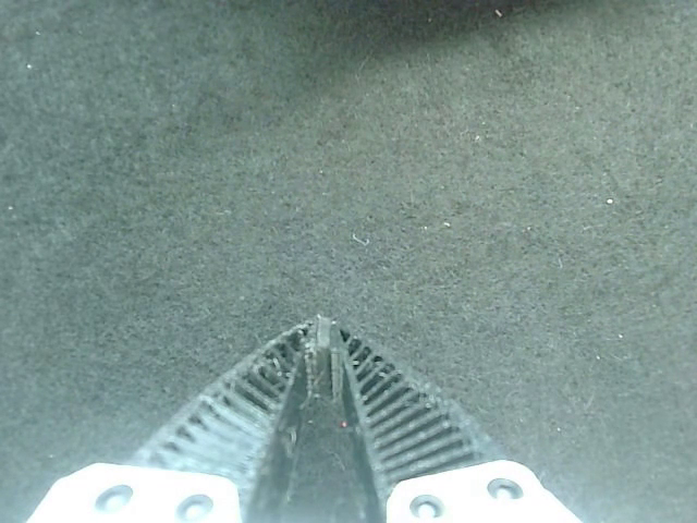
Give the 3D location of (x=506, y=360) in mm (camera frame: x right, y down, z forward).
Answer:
(47, 30, 143)

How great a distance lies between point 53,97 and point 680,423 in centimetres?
21.0

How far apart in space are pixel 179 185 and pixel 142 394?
63 mm

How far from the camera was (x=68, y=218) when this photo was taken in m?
0.153

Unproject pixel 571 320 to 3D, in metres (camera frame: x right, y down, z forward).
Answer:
(0.065, 0.019, 0.143)

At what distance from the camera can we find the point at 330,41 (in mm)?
153

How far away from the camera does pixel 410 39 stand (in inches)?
5.99

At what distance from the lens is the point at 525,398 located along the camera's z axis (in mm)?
141

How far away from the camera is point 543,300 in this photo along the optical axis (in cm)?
14.3

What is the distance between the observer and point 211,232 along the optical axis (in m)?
0.150

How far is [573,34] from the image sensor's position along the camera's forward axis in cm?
15.0

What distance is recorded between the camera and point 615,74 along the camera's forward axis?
14.8cm

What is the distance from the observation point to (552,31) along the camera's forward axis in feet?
0.492

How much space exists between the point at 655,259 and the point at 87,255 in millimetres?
168

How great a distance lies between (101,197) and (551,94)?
0.140 metres

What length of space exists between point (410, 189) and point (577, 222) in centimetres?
5.0

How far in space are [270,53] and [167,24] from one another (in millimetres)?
34

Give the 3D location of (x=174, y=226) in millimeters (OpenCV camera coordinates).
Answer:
(-51, -9, 151)
